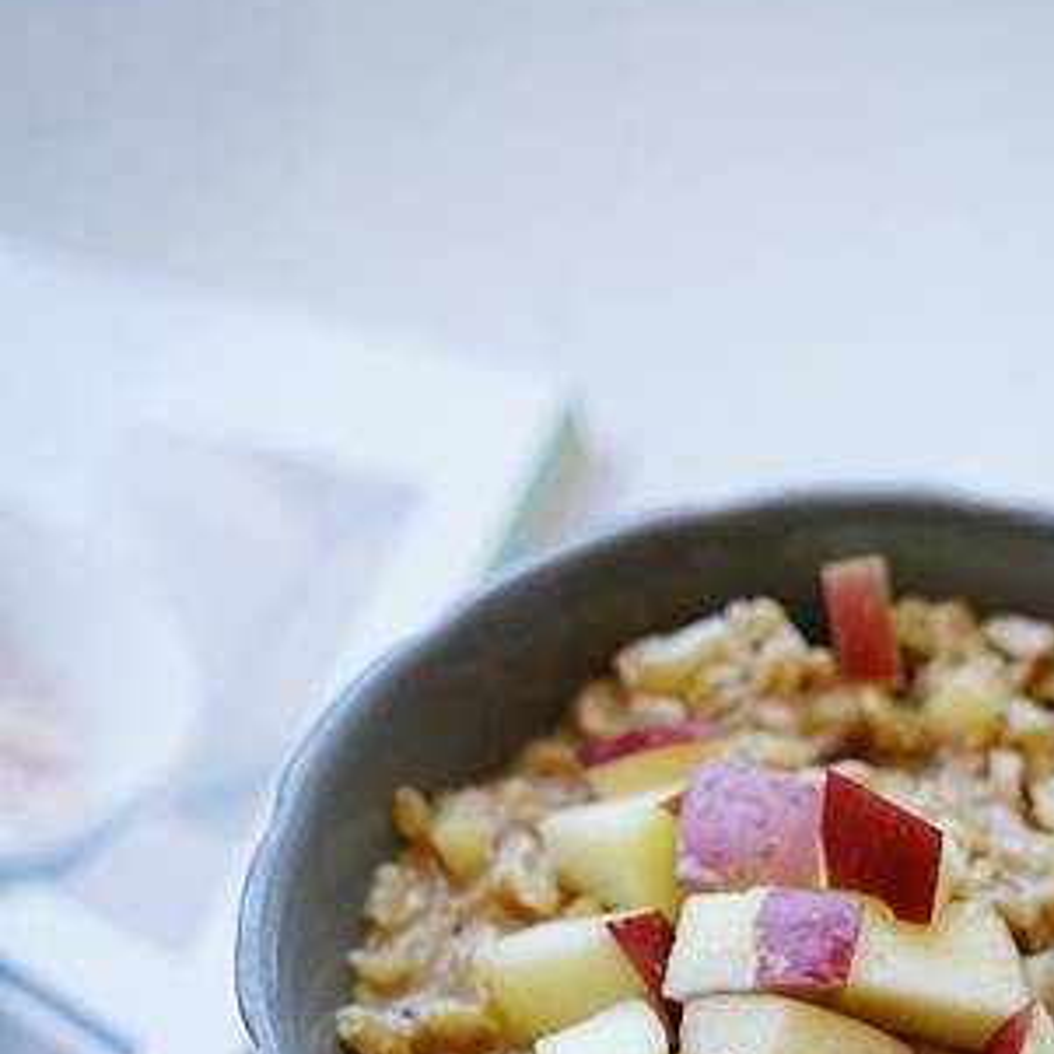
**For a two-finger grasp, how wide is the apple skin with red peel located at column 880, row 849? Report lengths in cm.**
~1.0cm

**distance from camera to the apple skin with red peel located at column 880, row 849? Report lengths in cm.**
~32.8cm

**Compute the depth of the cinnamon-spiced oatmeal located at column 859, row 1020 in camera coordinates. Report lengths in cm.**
~32.4cm

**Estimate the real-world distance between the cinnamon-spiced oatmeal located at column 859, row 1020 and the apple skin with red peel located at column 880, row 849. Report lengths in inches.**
~0.7in

